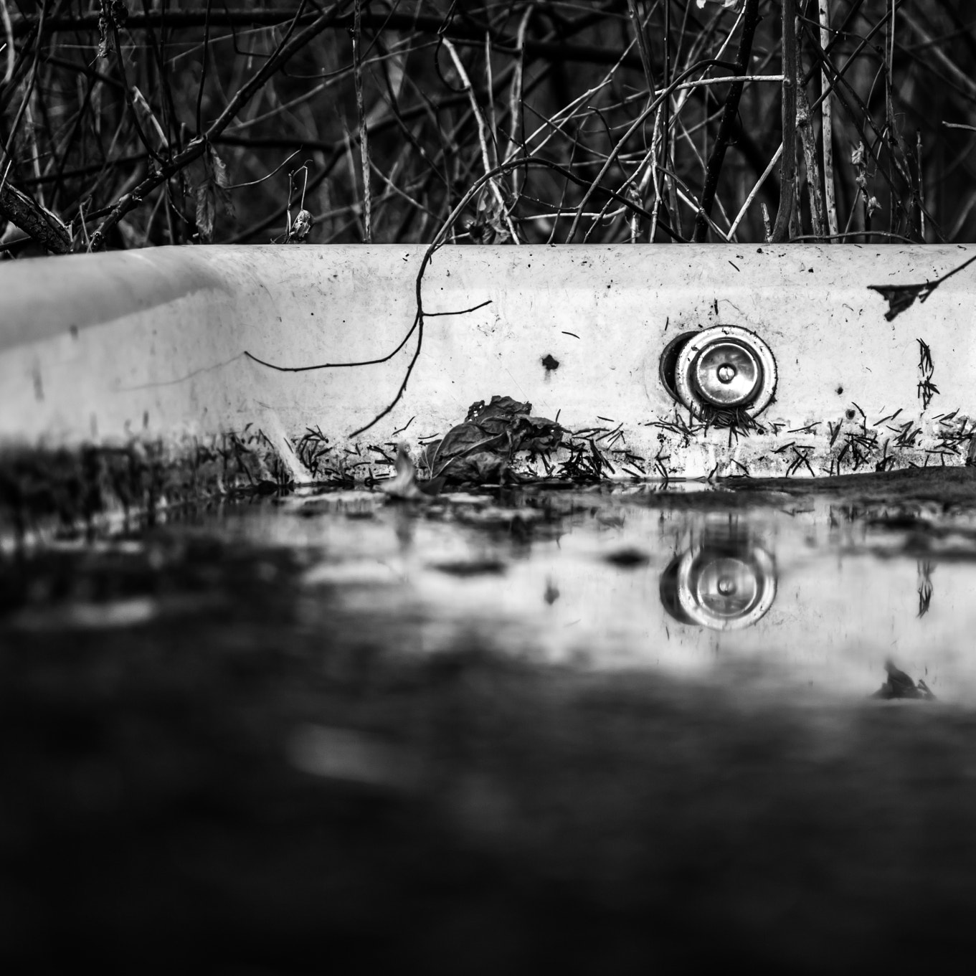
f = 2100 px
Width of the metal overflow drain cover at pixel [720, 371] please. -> 0.07 m
